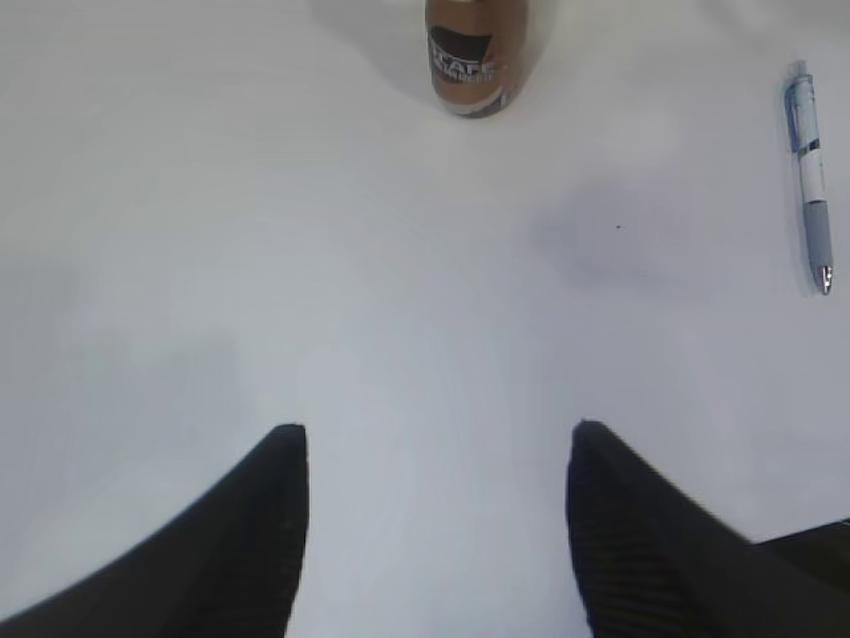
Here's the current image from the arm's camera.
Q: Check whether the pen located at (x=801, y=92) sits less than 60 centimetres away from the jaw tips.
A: Yes.
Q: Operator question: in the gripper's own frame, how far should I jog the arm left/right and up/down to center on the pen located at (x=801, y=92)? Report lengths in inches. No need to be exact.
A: Go 9 inches right and 2 inches up.
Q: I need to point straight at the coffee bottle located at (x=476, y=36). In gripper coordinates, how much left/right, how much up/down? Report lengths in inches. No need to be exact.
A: You'd move 1 inch right and 3 inches up.
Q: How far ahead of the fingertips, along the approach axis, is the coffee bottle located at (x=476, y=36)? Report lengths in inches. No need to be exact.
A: Roughly 11 inches.
